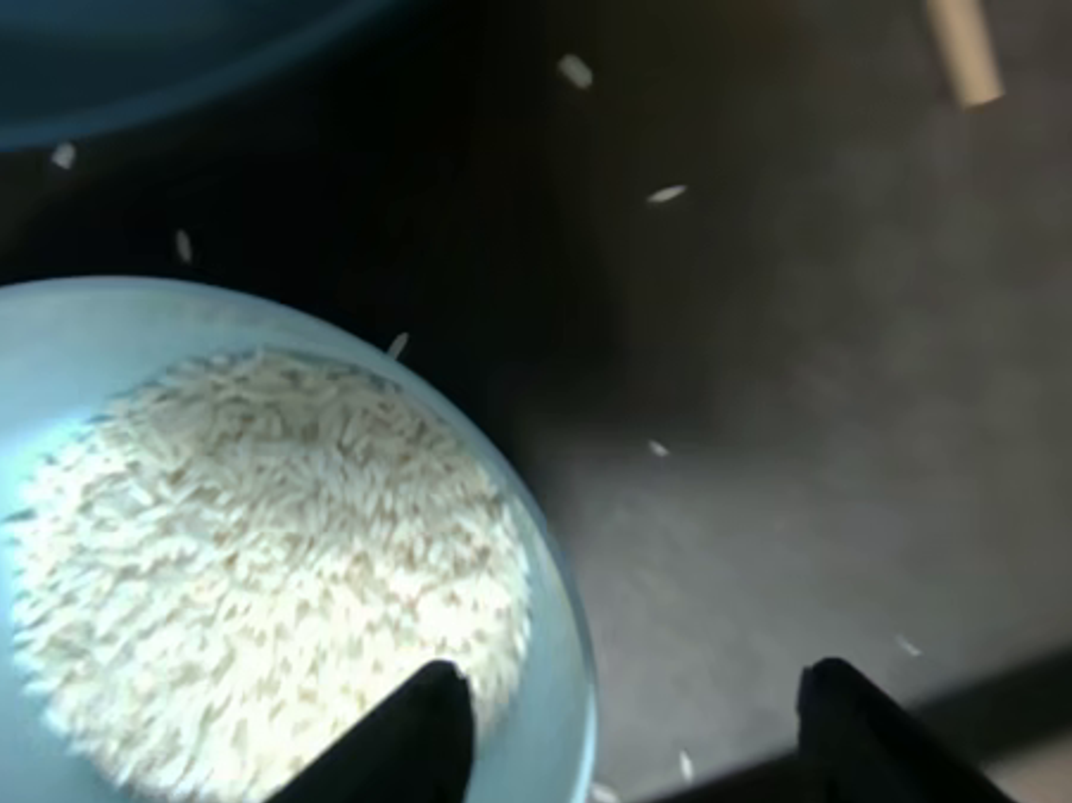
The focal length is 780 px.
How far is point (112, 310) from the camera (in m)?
0.115
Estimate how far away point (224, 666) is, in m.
0.140
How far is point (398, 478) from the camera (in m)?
0.139
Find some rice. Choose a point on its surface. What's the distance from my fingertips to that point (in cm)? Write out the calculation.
Where the fingertips would meet: pixel (620, 701), depth ≈ 9.5 cm
Rice: pixel (267, 545), depth ≈ 13.8 cm
Ahead = object depth - fingertip depth = 13.8 - 9.5 = 4.3 cm
Right of the fingertips ≈ -6.4 cm
Down from the fingertips ≈ -1.3 cm
Straight-line distance = √(ahead² + right² + down²) = √(4.3² + (-6.4)² + (-1.3)²) = 7.8 cm
